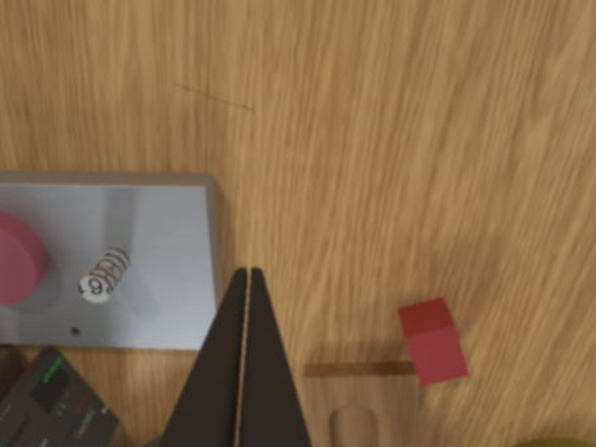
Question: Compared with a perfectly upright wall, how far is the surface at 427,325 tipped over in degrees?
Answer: 1 degree

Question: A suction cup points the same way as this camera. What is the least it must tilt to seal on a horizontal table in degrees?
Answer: 26 degrees

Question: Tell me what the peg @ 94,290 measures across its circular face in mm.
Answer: 15 mm

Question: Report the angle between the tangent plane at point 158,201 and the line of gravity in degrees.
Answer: 90 degrees

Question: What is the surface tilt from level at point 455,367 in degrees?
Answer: 0 degrees

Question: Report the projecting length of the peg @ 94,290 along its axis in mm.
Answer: 27 mm

